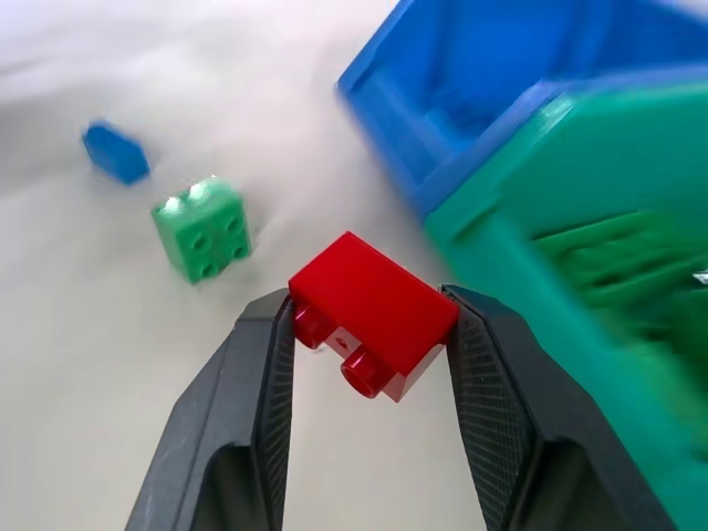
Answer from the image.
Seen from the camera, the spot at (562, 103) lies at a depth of 14.6 cm.
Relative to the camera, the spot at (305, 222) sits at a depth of 22.4 cm.
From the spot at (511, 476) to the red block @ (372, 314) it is 3.9 cm.
